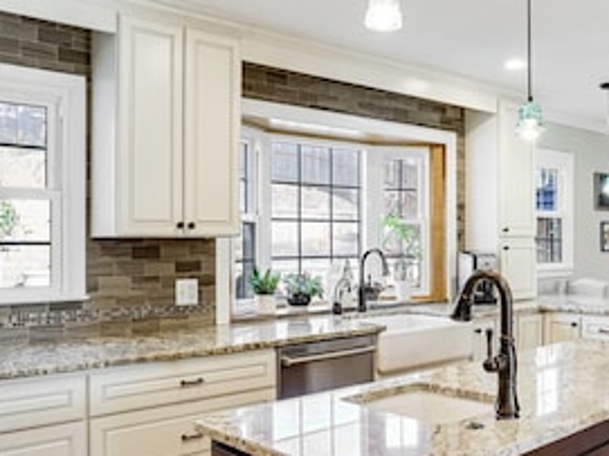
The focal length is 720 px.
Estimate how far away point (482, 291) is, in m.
5.148
